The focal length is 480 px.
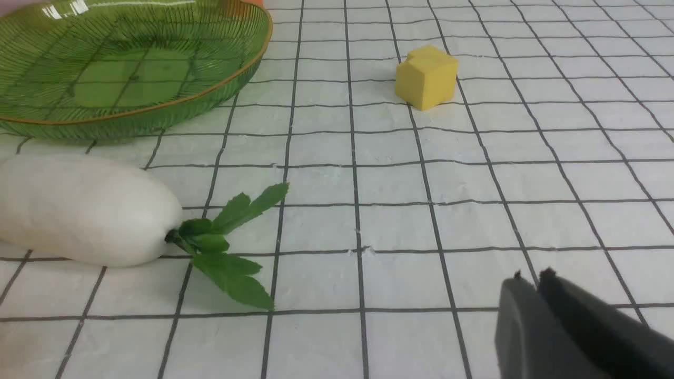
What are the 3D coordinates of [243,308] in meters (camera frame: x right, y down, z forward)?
(-0.057, 0.060, 0.262)

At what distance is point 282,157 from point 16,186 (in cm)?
16.4

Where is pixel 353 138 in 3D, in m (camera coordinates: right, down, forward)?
(0.005, -0.047, 0.372)

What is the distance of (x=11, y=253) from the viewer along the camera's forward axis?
0.294m

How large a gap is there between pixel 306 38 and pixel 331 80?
9.2cm

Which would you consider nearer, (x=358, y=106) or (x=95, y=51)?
(x=358, y=106)

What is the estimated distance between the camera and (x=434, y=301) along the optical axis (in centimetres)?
26.3

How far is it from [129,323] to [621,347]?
0.244 m

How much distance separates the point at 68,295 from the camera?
271 millimetres

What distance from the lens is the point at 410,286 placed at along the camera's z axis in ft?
0.886

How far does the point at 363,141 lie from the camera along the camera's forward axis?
14.52 inches

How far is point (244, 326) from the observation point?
25.4 centimetres

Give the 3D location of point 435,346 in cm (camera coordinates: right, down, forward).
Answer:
(4.5, 7.5, 24.3)

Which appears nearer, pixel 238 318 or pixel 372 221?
pixel 238 318

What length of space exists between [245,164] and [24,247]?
0.147 metres

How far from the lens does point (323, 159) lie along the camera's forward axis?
0.354 m

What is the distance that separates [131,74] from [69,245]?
0.237 m

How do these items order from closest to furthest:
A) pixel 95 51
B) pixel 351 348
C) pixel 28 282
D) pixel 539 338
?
pixel 539 338, pixel 351 348, pixel 28 282, pixel 95 51

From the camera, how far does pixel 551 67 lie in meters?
0.452

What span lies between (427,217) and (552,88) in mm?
204

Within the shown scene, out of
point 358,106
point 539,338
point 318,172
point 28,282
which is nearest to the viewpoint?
point 539,338

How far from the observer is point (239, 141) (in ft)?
1.216

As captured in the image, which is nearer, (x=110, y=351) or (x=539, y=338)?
(x=539, y=338)
